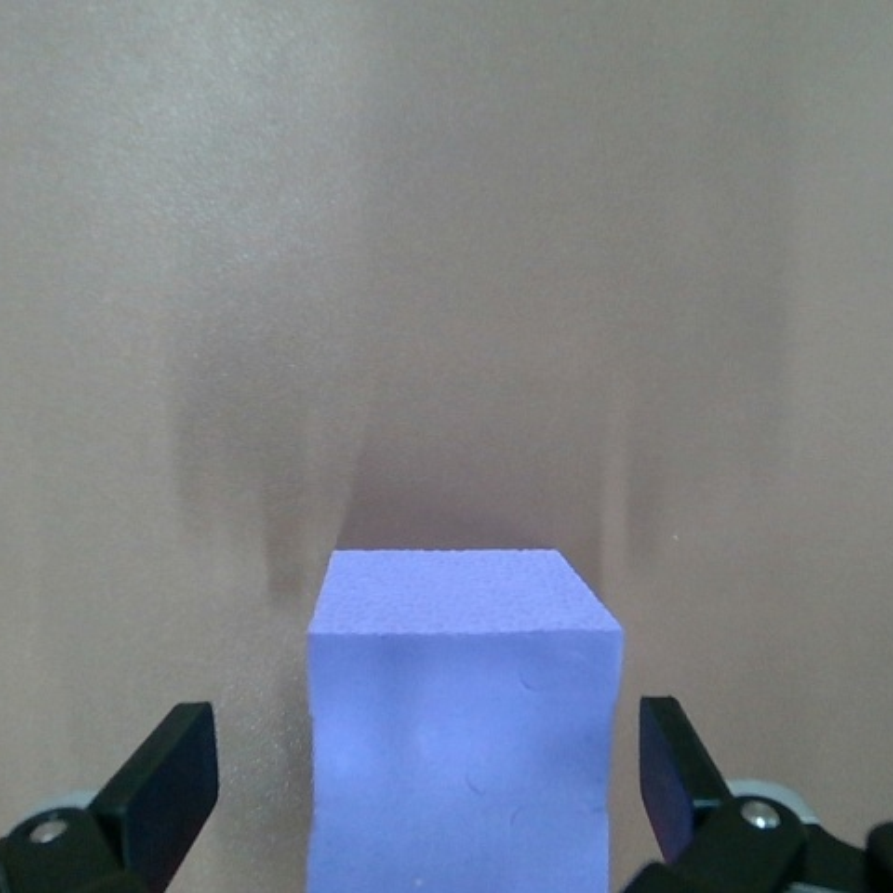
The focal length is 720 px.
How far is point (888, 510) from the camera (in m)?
0.205
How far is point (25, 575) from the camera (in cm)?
18.3
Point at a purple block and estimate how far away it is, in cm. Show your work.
Pixel: (464, 668)
Opposite edges: (313, 721), (611, 721)
Span in the image = 611 − 313 = 298 px
Real span ≈ 5.7 cm
Distance = focal length × real span / span in the image = 720 × 5.7 / 298 = 13.8 cm
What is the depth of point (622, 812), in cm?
20.8
